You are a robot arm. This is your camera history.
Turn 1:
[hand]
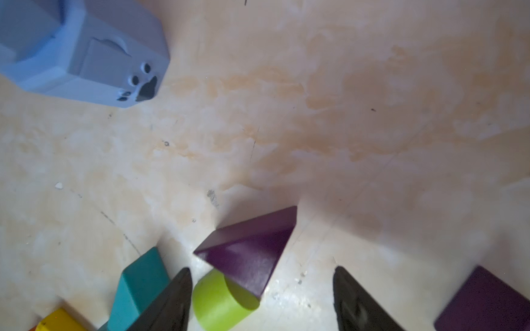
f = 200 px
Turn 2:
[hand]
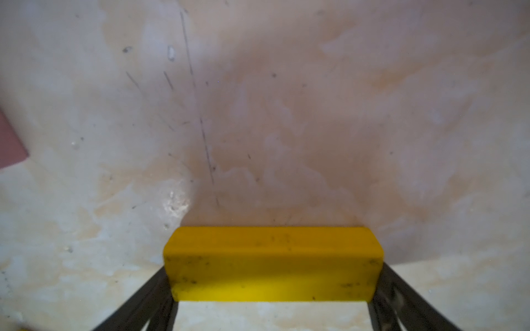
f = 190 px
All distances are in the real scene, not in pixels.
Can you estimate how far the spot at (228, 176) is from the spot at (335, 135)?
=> The spot at (228, 176) lies at a distance from the spot at (335, 135) of about 4.7 cm.
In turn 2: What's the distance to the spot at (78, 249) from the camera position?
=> Relative to the camera, the spot at (78, 249) sits at a depth of 9.5 cm.
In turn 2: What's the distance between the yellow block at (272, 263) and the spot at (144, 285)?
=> The spot at (144, 285) lies at a distance from the yellow block at (272, 263) of about 5.3 cm.
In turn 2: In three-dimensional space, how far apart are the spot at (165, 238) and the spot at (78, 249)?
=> As the crow flies, the spot at (165, 238) to the spot at (78, 249) is 4.6 cm.
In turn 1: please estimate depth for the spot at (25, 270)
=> The distance between the lens and the spot at (25, 270) is 16.6 cm.
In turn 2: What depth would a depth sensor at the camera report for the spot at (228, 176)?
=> The spot at (228, 176) is at a depth of 8.1 cm.
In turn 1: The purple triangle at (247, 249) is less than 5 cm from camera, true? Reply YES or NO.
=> NO
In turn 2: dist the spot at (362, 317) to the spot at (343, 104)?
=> Taking depth into account, the spot at (362, 317) and the spot at (343, 104) are 12.2 cm apart.
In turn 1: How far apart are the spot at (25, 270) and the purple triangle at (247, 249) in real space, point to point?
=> The actual distance between the spot at (25, 270) and the purple triangle at (247, 249) is close to 21.1 cm.
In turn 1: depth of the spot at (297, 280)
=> Along the camera's viewing axis, the spot at (297, 280) is 12.9 cm out.
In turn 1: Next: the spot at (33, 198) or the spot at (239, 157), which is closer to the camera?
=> Of the spot at (33, 198) and the spot at (239, 157), the shallower in depth is the spot at (239, 157).
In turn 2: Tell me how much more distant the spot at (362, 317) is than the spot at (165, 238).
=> The distance from the camera to the spot at (362, 317) minus the distance to the spot at (165, 238) comes out to 2.2 cm.
